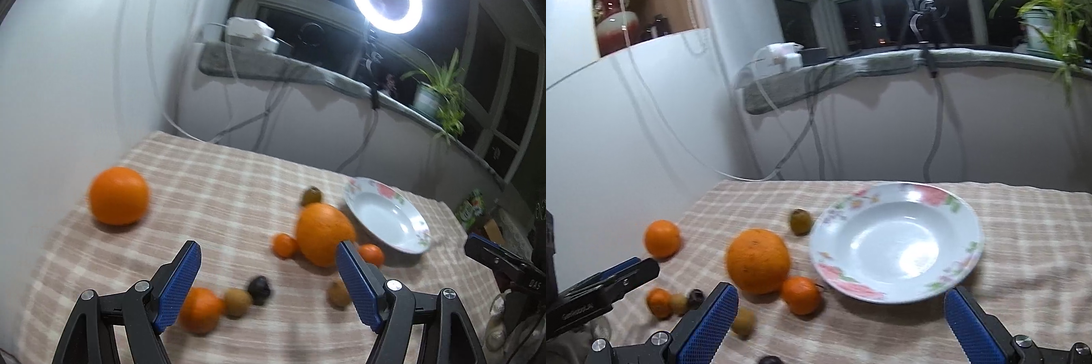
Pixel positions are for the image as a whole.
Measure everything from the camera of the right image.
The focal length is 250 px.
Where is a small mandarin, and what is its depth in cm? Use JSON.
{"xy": [801, 296], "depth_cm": 21.2}
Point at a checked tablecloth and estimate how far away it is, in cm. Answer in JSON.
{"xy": [1040, 251], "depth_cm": 20.9}
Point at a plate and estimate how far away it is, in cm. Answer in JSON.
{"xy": [960, 208], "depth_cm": 25.8}
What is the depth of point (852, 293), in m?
0.20
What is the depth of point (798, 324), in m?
0.22
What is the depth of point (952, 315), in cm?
9.9
